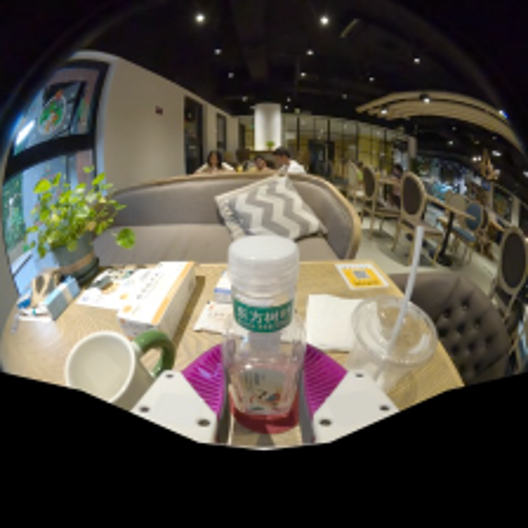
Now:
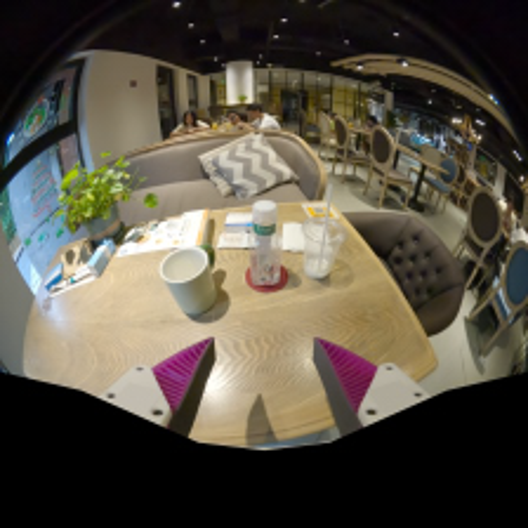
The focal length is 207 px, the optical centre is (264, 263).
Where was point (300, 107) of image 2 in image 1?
[327, 158]
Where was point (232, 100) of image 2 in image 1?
[260, 145]
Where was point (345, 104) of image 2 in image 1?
[370, 155]
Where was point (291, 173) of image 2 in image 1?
[318, 224]
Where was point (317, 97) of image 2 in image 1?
[343, 148]
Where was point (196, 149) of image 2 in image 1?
[214, 189]
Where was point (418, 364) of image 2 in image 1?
out of view
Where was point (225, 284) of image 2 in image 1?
hidden
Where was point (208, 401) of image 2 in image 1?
out of view
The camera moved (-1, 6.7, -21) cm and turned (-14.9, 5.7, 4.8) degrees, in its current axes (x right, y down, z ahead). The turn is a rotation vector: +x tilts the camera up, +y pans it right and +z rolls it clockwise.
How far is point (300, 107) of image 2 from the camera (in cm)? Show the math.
In image 1: (327, 158)
Lens distortion: too large to triangulate
Depth ~ 450.4 cm
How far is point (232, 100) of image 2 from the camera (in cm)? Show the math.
In image 1: (260, 145)
Lens distortion: too large to triangulate
Depth ~ 358.0 cm
